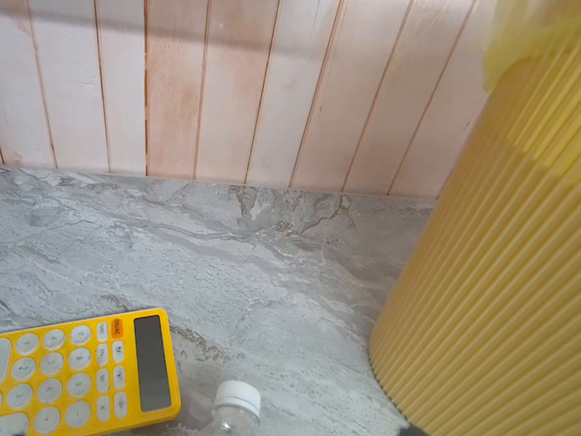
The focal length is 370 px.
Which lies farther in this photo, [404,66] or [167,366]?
[404,66]

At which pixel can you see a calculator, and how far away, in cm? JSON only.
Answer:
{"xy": [68, 385], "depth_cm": 22.4}

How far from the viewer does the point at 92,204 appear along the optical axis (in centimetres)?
37.6

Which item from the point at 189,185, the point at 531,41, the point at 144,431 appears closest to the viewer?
the point at 531,41

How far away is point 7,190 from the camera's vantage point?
0.360 metres

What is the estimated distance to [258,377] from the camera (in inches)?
11.25

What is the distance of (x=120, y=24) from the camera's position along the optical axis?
36.7 centimetres

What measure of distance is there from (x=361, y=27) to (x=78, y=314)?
393 mm

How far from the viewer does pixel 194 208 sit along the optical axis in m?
0.413

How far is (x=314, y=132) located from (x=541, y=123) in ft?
1.037

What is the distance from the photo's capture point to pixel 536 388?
215mm

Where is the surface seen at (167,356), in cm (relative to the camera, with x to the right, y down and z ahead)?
(-9.2, 9.8, 25.9)

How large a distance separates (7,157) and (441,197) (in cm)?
47.9

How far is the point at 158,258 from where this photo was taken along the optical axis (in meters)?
0.345

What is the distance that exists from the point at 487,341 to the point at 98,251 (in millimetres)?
313

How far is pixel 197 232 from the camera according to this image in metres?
0.387

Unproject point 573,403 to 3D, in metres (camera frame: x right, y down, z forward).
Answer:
(0.132, 0.084, 0.204)

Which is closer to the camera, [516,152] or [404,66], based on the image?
[516,152]
